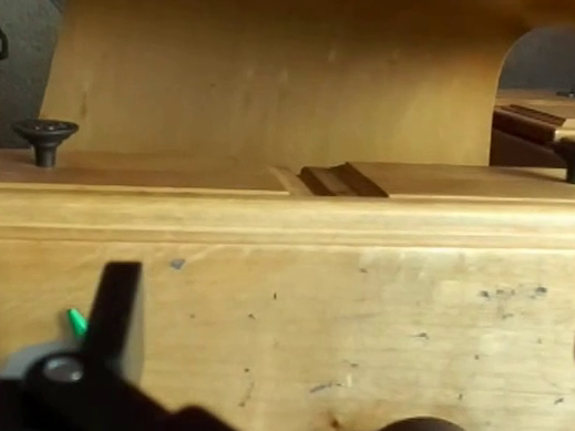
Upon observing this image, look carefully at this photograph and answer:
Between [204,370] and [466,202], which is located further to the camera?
[466,202]

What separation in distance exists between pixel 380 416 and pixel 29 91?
0.777 m

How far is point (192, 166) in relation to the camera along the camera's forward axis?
0.383 meters

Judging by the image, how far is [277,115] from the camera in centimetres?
66.3

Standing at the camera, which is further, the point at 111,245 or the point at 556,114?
the point at 556,114

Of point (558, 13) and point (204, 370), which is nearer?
point (204, 370)

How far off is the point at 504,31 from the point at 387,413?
38.3 centimetres

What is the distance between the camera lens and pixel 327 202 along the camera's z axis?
1.055 feet

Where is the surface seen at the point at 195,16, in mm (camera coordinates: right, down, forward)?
(-72, -154, 623)

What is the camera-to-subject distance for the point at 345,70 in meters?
0.658

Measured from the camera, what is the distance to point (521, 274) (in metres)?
0.334

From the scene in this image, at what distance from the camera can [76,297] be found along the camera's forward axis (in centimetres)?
29.9

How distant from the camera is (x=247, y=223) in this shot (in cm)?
30.9

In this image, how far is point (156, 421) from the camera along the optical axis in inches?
3.76

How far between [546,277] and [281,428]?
0.122 meters

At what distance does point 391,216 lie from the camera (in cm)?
32.2

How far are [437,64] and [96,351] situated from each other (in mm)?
582

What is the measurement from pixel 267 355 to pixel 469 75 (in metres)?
0.420

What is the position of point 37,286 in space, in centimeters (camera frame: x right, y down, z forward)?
(-9.3, 2.6, 29.5)

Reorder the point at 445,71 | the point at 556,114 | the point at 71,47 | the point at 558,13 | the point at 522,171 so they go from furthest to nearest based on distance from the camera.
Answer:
the point at 556,114 → the point at 445,71 → the point at 71,47 → the point at 558,13 → the point at 522,171

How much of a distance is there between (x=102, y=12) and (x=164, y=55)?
0.191 ft

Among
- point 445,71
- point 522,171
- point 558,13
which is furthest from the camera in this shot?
point 445,71

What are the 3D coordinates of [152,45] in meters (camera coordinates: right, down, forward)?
(-0.107, -0.133, 0.630)
